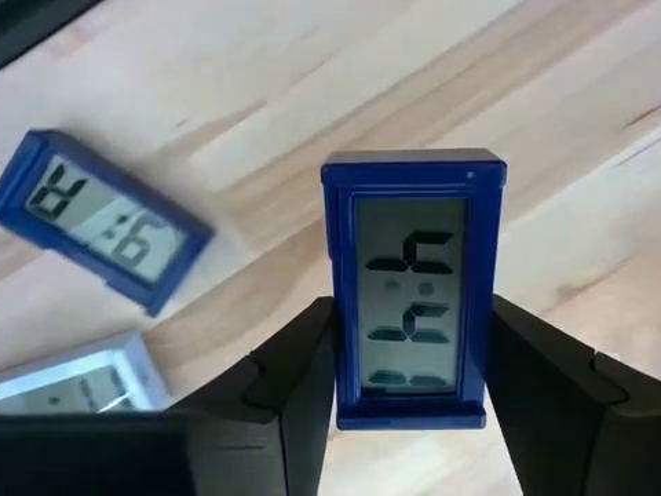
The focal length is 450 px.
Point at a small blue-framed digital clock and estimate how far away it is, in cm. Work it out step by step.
Location: (412, 200)
Edge pixels: (335, 290), (492, 288)
Span in the image = √((492 − 335)² + (290 − 288)²) = 157 px
Real span ≈ 3.3 cm
Depth = focal length × real span ÷ span in the image = 450 × 3.3 ÷ 157 = 9.5 cm
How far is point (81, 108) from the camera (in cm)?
15.3
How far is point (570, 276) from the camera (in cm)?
19.3
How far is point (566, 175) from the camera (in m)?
0.181
